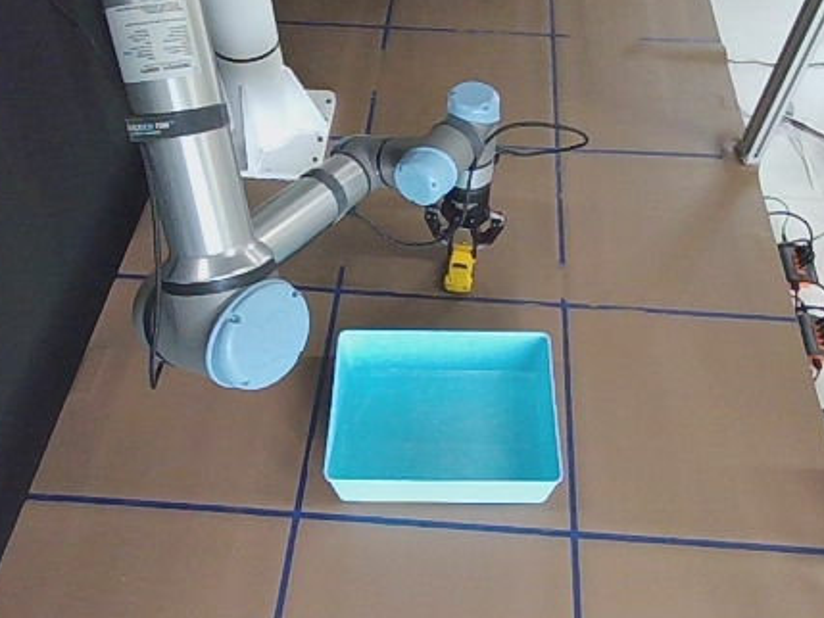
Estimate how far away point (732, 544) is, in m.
1.001
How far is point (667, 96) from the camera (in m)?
1.566
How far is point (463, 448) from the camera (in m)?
1.076
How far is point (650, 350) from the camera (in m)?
1.188
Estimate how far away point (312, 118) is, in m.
1.452
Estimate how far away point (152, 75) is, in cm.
62.4
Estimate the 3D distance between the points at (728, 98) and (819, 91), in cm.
35.8
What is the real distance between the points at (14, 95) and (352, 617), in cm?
90.4
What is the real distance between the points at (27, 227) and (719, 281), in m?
1.173
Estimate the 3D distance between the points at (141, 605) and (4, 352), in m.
0.458
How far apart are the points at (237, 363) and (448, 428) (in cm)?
47.1
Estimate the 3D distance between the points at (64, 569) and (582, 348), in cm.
84.2
